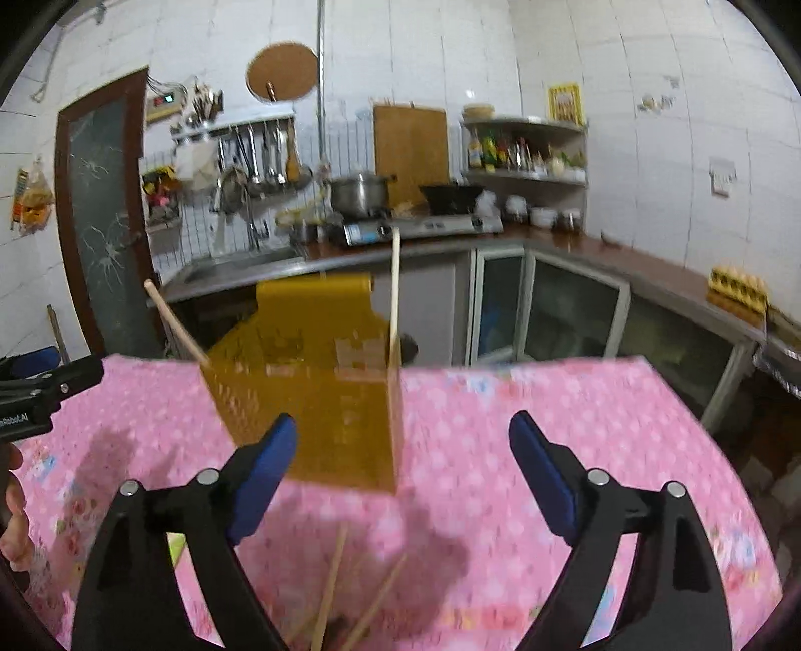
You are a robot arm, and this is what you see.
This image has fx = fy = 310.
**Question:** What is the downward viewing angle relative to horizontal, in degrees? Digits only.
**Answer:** 27

